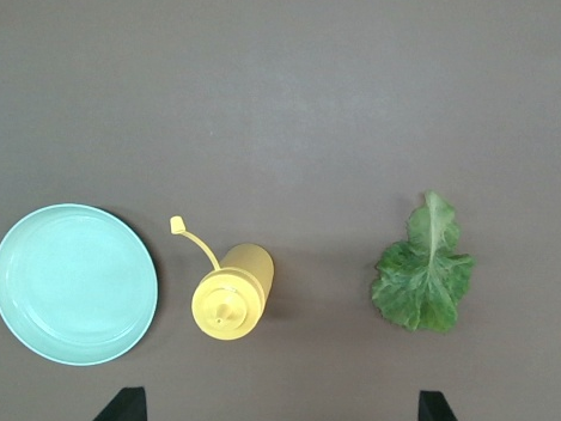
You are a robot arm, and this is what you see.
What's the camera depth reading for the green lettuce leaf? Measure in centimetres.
55.5
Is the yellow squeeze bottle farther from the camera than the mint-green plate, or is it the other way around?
mint-green plate
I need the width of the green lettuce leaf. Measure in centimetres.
10.6
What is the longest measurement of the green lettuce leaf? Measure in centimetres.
16.0
